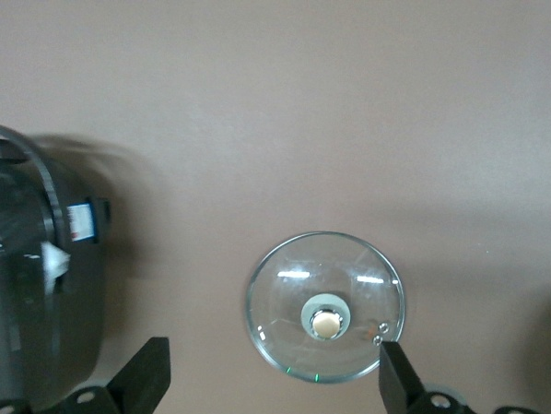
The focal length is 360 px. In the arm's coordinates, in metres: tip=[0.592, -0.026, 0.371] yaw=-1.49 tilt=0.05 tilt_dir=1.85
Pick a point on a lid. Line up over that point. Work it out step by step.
Lid: pixel (326, 300)
Spot straight below the gripper: (303, 242)
Gap right in the image ≈ 0.034 m
Gap up in the image ≈ -0.080 m
Image right, in the arm's axes = (cos(yaw), sin(yaw)) = (cos(-1.49), sin(-1.49)) = (0.081, -0.997)
Image up, in the arm's axes = (-sin(yaw), cos(yaw)) = (0.997, 0.081)
Move = gap right * image right + gap up * image up = 0.034 * (0.081, -0.997) + (-0.080) * (0.997, 0.081) = (-0.077, -0.040) m
Goal = tip + move = (0.592, -0.026) + (-0.077, -0.040) = (0.515, -0.066) m
Length of the move = sqrt((-0.077)^2 + (-0.040)^2) = 0.087 m
Lined up already (within 0.02 m)? 0.087 >= 0.02, so no
